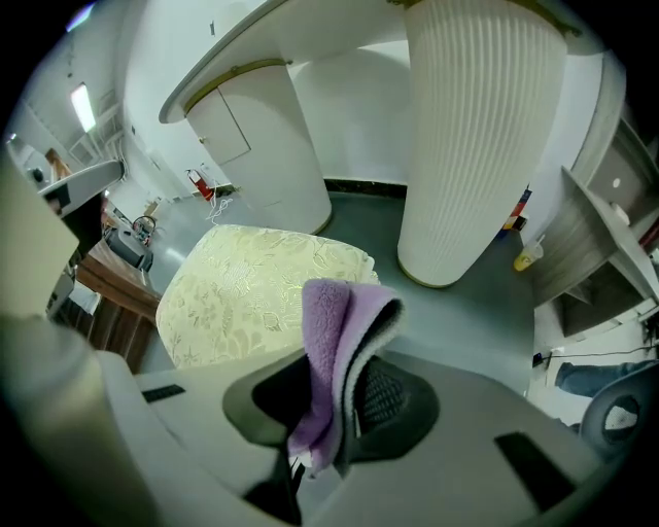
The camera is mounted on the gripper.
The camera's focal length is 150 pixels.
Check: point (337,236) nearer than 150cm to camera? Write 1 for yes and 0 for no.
1
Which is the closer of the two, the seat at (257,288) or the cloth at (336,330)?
Comparing how far the seat at (257,288) and the cloth at (336,330) are from the camera, the nearer is the cloth.
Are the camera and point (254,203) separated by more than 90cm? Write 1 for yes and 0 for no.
0
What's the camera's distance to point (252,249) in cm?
The depth of point (252,249) is 19.8cm.
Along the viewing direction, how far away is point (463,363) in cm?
Point (463,363) appears at a camera distance of 37.1cm.
